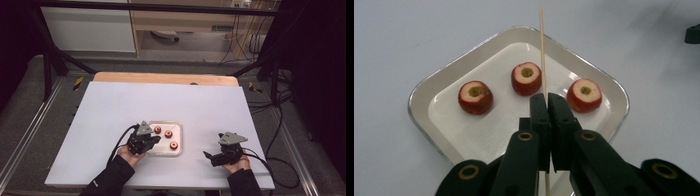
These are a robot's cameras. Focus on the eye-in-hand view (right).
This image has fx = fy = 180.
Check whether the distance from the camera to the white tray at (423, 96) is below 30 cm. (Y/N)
Y

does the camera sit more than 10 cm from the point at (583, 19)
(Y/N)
Y

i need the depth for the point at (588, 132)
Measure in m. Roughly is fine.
0.07

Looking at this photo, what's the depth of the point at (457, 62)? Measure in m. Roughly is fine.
0.17

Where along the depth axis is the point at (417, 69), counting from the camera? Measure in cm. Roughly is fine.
18

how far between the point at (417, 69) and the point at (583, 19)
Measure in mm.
218

